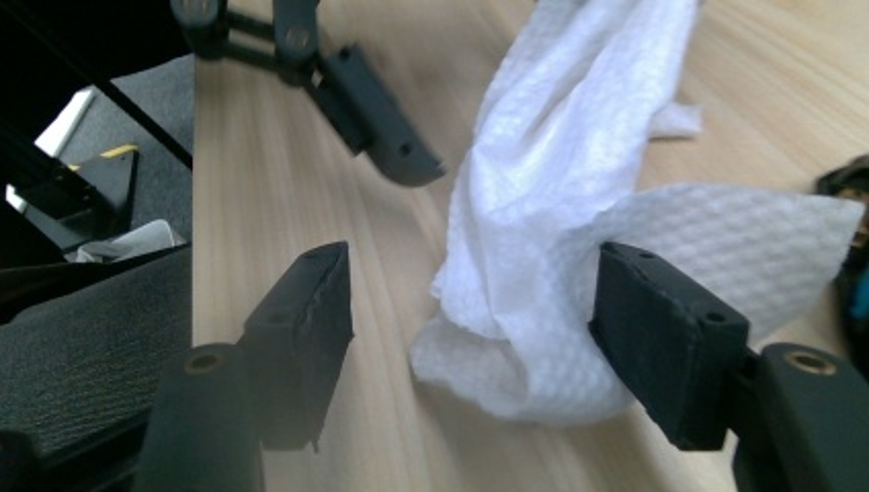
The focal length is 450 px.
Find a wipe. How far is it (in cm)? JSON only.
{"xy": [550, 148], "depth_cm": 12.0}
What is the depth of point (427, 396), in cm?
11.7
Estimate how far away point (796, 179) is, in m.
0.131
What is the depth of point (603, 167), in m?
0.108
